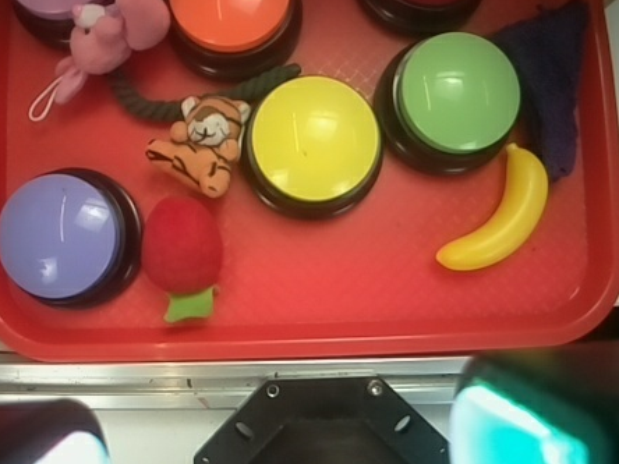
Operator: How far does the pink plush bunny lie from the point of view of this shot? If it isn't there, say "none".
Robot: 24.9 centimetres
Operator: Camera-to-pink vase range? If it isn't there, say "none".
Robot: none
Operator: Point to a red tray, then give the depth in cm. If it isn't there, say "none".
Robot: (420, 310), 30.1 centimetres
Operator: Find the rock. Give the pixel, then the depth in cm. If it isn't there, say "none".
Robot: none
